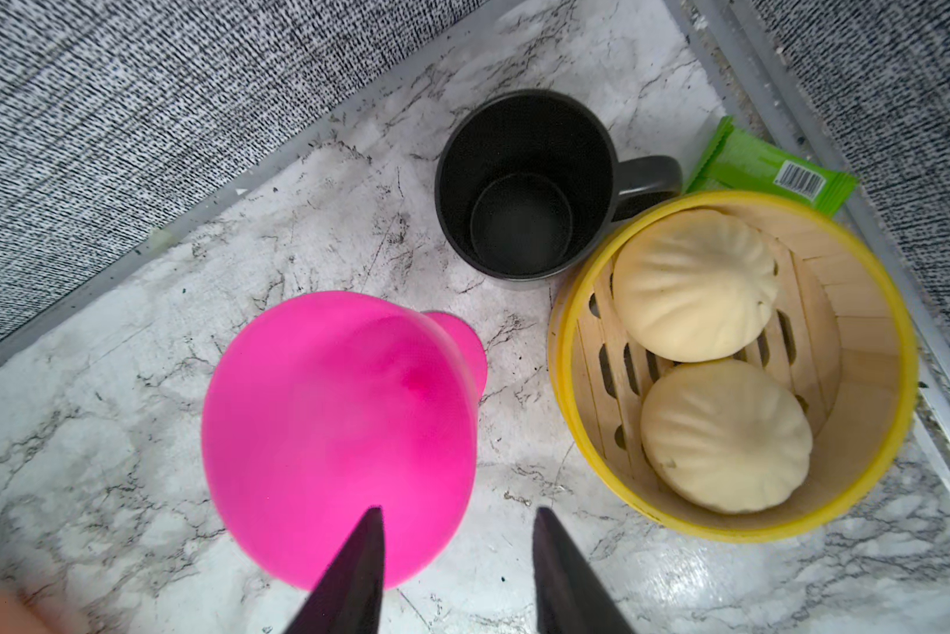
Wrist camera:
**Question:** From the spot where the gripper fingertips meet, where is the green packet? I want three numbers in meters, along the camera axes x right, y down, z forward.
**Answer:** (0.171, -0.135, 0.143)

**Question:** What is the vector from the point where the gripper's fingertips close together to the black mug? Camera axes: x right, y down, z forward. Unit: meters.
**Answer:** (0.050, -0.130, 0.169)

